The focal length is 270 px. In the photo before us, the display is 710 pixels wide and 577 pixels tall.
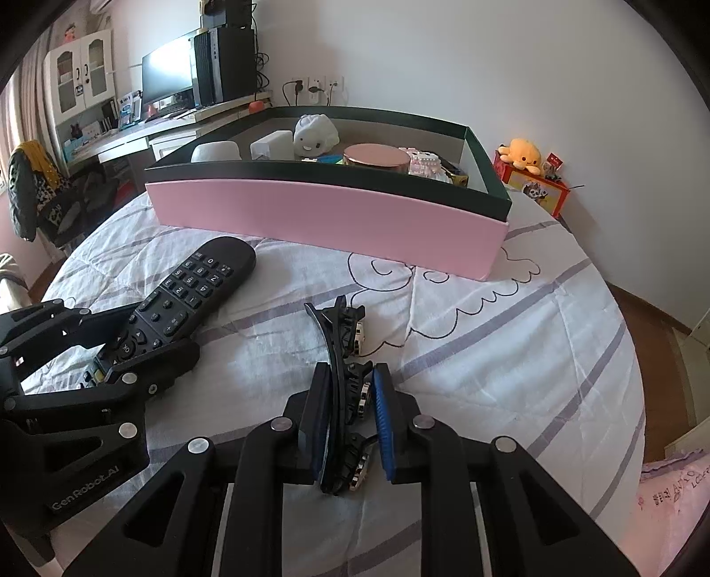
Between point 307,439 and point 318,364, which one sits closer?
point 307,439

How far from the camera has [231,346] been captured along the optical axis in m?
0.13

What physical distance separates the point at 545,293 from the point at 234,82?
127.3cm

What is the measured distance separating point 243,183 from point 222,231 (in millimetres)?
52

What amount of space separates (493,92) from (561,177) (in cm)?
51.8

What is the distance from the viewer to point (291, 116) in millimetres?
309

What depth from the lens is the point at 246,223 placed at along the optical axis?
0.18m

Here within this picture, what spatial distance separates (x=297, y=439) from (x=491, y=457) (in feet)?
0.19

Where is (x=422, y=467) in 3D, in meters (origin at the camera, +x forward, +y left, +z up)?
(0.064, -0.020, -0.045)

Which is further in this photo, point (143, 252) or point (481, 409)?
point (143, 252)

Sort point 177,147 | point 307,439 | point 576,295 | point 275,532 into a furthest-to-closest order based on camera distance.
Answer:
point 177,147, point 576,295, point 307,439, point 275,532

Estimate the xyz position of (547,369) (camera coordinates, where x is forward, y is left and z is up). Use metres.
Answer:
(0.117, -0.107, -0.036)

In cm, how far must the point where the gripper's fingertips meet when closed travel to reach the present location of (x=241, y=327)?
6.2

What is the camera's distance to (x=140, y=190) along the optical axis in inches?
65.39

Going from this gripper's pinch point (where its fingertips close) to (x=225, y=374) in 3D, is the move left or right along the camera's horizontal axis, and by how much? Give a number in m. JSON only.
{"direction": "left", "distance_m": 0.059}

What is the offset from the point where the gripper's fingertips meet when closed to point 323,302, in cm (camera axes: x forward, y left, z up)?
(1.8, 1.5, 3.7)

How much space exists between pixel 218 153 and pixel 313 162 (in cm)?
11.0

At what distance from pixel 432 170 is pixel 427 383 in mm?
202

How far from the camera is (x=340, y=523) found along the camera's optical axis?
7.6 cm

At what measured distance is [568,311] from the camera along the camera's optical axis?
144 mm

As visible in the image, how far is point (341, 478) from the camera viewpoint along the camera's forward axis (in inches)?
3.34

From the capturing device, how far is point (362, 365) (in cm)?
11.7

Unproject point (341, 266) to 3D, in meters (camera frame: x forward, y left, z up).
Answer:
(0.166, 0.005, 0.023)

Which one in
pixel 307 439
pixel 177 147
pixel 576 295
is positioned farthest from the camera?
pixel 177 147

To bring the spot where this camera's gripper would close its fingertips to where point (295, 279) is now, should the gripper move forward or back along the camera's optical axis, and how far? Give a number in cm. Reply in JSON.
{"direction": "forward", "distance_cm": 2.9}

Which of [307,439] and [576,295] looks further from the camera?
[576,295]

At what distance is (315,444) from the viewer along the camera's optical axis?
70 millimetres
